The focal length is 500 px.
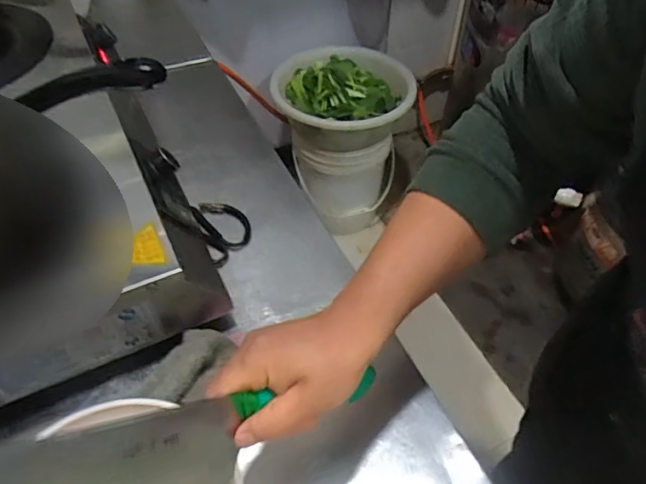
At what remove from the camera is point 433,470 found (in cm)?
47.5

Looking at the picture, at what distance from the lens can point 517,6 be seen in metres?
1.188

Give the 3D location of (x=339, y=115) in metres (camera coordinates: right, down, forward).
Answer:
(0.047, -0.352, 1.393)

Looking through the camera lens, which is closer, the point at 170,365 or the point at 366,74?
the point at 170,365

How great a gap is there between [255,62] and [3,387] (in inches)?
52.53

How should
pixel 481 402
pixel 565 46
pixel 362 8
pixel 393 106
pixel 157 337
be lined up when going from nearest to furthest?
pixel 565 46 < pixel 157 337 < pixel 481 402 < pixel 393 106 < pixel 362 8

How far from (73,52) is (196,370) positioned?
0.699m

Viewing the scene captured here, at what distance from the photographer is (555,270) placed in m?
1.464

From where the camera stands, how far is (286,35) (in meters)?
1.633

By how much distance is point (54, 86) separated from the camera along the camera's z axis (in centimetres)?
42.0

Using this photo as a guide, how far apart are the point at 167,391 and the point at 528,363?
114.8 cm

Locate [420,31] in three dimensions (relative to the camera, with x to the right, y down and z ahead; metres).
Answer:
(0.331, -0.709, 1.675)

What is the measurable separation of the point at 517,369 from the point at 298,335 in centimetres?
118.8

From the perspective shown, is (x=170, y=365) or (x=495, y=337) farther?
(x=495, y=337)

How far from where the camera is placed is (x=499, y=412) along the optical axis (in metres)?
1.234

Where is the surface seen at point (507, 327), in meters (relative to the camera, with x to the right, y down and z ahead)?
(0.550, 0.255, 1.458)

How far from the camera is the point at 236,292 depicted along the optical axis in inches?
23.85

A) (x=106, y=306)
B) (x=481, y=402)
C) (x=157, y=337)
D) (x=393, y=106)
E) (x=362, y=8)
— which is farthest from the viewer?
(x=362, y=8)

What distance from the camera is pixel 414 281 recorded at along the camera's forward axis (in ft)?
1.236

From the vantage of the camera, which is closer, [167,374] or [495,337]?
[167,374]

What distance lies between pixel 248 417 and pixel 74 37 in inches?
34.30

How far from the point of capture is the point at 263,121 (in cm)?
157.5

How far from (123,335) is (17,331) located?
88 mm
